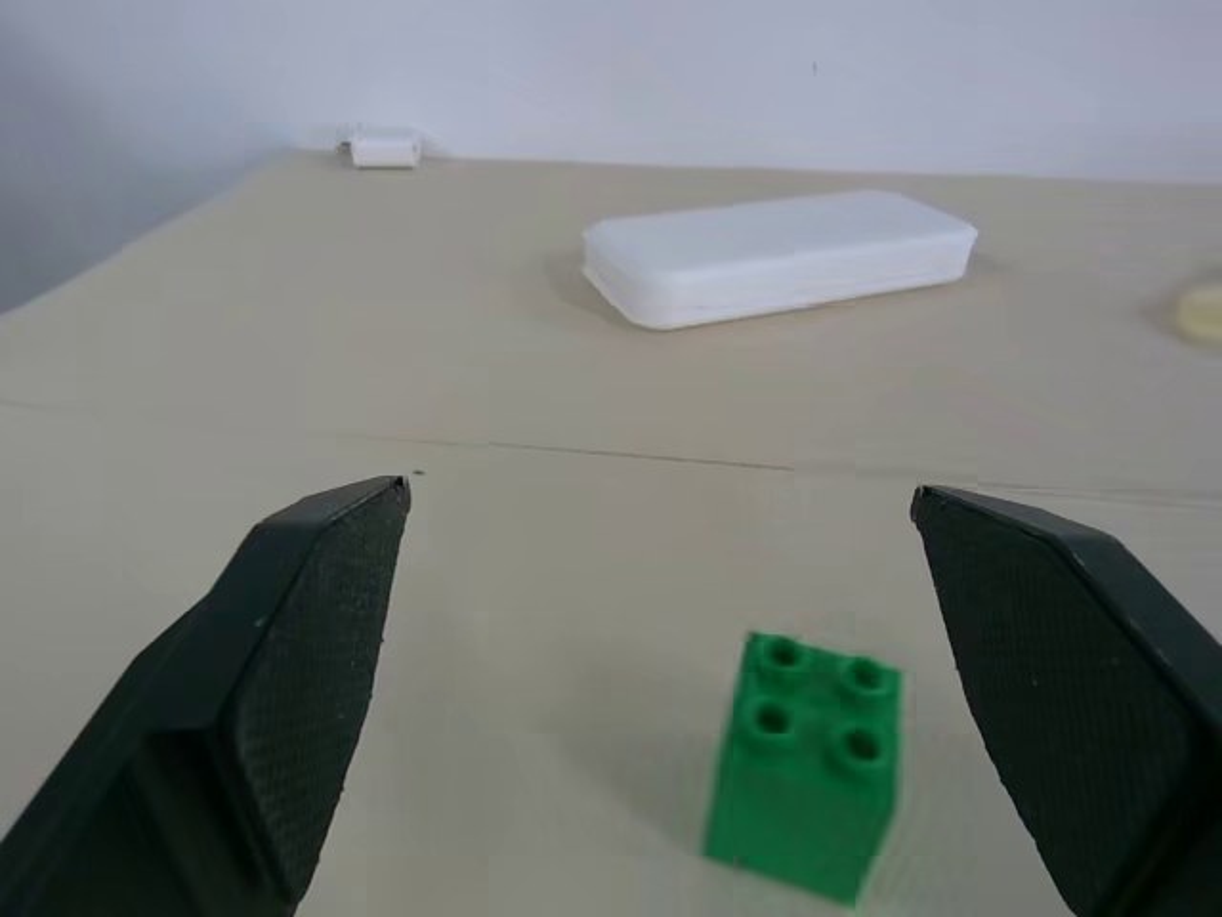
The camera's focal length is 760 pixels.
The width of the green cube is 32 mm.
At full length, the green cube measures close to 49 mm.
